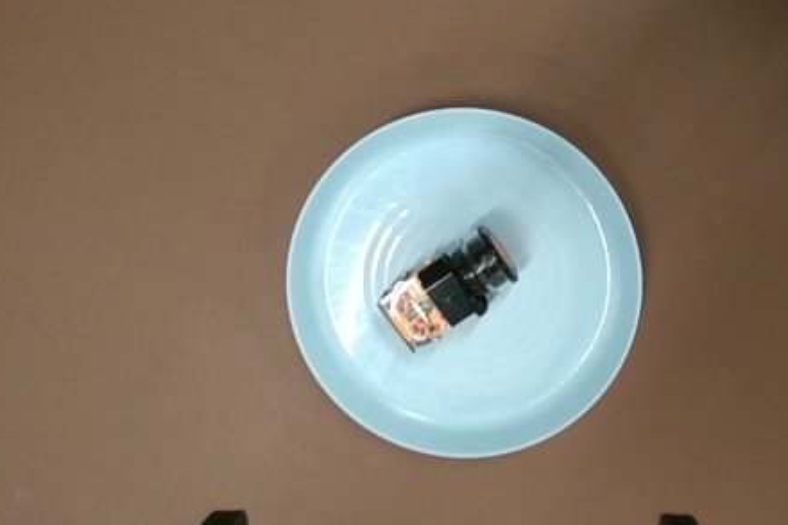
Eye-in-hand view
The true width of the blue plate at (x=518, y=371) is 187 mm.
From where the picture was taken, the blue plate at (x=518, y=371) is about 387 mm away.
